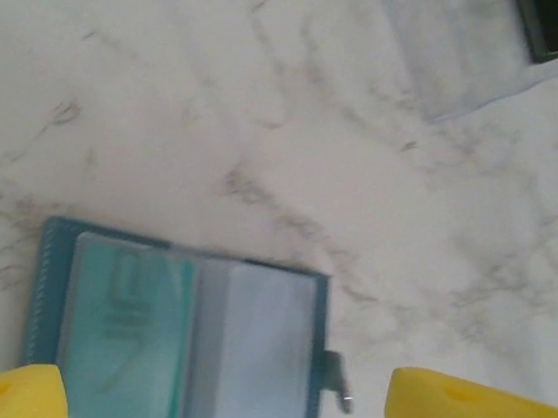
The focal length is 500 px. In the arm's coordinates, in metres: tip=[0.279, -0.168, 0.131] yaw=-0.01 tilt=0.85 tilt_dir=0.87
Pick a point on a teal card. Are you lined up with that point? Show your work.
Teal card: at (130, 296)
Going straight down, the gripper lands at: (60, 343)
Error right in the picture ≈ 0.027 m
Error up in the picture ≈ 0.017 m
Picture right, in the arm's axes = (cos(yaw), sin(yaw)) = (cos(-0.01), sin(-0.01)) = (1.000, -0.010)
Picture up, in the arm's axes = (-sin(yaw), cos(yaw)) = (0.010, 1.000)
Move = error right × picture right + error up × picture up = 0.027 × (1.000, -0.010) + 0.017 × (0.010, 1.000) = (0.027, 0.017) m
New position = tip + move = (0.279, -0.168) + (0.027, 0.017) = (0.306, -0.151) m
Distance to move = √(0.027² + 0.017²) = 0.032 m
Lined up (within 0.02 m)? 0.032 ≥ 0.02, so no
